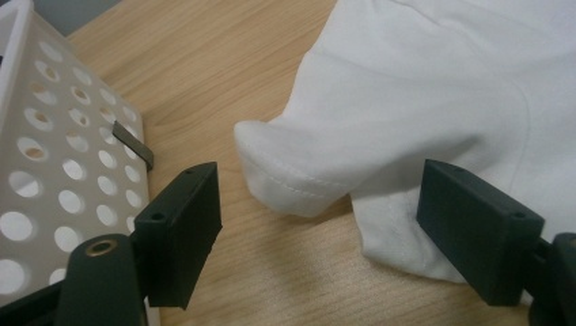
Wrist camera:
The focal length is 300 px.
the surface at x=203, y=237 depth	7.7 centimetres
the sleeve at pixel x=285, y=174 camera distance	9.4 centimetres
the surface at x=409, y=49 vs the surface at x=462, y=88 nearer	the surface at x=462, y=88
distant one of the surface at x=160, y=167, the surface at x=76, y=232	the surface at x=160, y=167
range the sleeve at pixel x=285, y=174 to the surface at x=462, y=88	7.0 centimetres
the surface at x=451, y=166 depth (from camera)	8.3 centimetres
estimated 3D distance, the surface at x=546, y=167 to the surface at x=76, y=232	16.1 centimetres
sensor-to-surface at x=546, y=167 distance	9.8 centimetres
